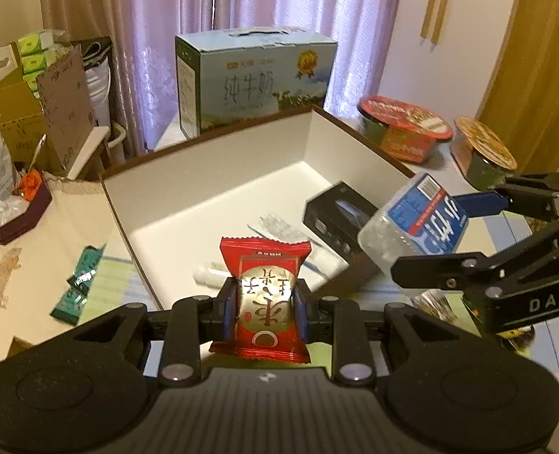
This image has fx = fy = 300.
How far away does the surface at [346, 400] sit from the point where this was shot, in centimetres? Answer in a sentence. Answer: The distance from the camera to the surface at [346, 400] is 5.3 centimeters.
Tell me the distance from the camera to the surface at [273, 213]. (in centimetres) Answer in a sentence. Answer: Along the camera's viewing axis, the surface at [273, 213] is 45.6 centimeters out.
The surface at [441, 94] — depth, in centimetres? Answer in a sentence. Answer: In camera coordinates, the surface at [441, 94] has a depth of 83.8 centimeters.
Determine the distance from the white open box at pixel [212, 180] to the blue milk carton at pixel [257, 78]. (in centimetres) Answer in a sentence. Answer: The white open box at pixel [212, 180] and the blue milk carton at pixel [257, 78] are 18.5 centimeters apart.
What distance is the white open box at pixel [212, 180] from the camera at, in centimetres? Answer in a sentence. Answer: From where the picture was taken, the white open box at pixel [212, 180] is about 43.4 centimeters away.
